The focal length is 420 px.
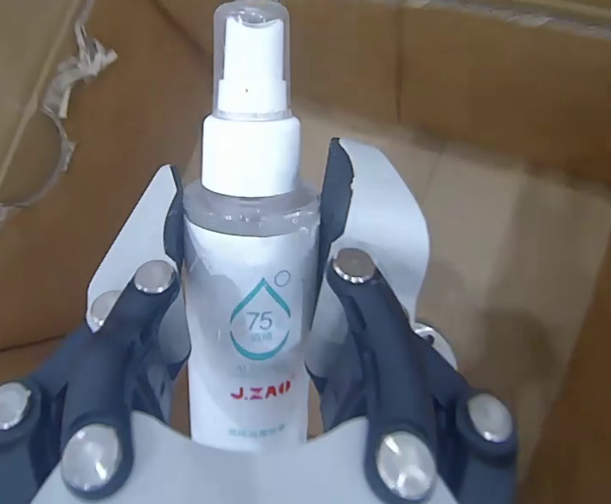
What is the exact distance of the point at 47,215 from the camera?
206 mm

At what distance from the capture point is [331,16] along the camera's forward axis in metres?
0.170

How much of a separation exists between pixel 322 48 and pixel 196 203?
0.450ft

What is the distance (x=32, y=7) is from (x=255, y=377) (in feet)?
0.601

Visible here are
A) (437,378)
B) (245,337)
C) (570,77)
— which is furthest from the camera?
(570,77)

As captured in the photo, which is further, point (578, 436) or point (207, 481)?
point (578, 436)

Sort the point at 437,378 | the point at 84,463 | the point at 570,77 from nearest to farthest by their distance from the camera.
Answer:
1. the point at 84,463
2. the point at 437,378
3. the point at 570,77

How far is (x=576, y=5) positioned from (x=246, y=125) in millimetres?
114

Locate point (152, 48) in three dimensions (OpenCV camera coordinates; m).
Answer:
(-0.090, -0.117, 0.218)

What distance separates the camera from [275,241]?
0.354 ft

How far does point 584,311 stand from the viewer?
0.888ft

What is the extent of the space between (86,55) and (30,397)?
0.179m

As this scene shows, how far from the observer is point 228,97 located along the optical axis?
0.104 metres

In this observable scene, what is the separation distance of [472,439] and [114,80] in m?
0.223

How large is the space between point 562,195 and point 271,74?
24.0cm

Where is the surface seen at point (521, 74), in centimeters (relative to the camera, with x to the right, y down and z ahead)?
(9.0, -7.3, 16.9)

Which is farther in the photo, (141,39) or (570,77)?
(141,39)

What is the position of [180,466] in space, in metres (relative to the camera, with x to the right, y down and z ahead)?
(-0.019, 0.032, 0.065)

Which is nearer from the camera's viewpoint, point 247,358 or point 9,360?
point 247,358

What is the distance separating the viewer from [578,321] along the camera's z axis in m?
0.271

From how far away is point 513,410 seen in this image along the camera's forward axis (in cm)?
28.1

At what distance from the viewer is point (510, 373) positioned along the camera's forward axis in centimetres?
28.1

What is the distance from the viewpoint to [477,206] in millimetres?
288
